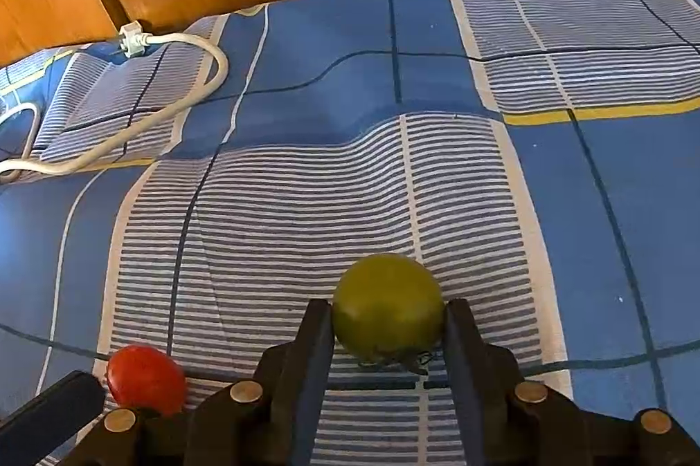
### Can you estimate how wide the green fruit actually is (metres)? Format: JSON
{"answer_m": 0.030}

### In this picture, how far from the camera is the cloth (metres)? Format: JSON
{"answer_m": 0.137}

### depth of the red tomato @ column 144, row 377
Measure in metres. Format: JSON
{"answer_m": 0.107}

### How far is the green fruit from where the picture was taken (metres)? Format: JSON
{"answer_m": 0.108}

